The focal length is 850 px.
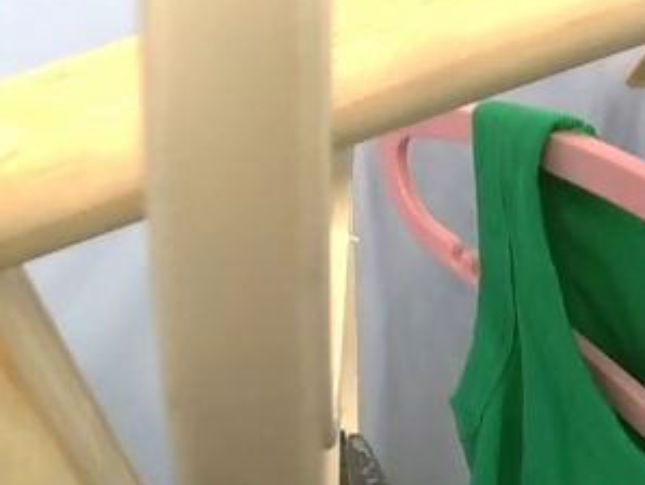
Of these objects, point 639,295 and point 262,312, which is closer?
point 262,312

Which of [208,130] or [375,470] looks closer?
[208,130]

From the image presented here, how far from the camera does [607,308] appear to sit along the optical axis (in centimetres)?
31.1

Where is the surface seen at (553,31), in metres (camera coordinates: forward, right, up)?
(0.137, 0.036, 0.033)

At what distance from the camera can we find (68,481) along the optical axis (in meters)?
0.148

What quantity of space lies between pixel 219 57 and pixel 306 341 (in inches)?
0.70

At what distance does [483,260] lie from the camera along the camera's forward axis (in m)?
0.349

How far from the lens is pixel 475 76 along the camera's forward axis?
137 mm

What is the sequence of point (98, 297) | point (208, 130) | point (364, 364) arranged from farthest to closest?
point (364, 364)
point (98, 297)
point (208, 130)

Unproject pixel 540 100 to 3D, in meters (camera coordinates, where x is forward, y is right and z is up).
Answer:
(0.456, 0.115, 0.074)

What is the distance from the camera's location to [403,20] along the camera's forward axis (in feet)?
0.434

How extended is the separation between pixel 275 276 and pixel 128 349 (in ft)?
1.408

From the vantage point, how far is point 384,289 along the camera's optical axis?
49.6 centimetres

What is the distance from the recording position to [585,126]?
28.3 centimetres

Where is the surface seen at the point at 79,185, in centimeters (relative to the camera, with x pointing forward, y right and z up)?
(12.9, -3.7, 0.8)

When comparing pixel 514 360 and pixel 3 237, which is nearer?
pixel 3 237

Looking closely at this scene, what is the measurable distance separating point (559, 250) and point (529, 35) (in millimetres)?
196

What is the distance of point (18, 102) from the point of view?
131 mm

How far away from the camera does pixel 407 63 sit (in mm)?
133

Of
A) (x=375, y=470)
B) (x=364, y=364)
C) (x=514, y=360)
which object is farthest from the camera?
(x=364, y=364)

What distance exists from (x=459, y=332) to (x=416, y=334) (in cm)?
3.1

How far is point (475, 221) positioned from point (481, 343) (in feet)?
0.418
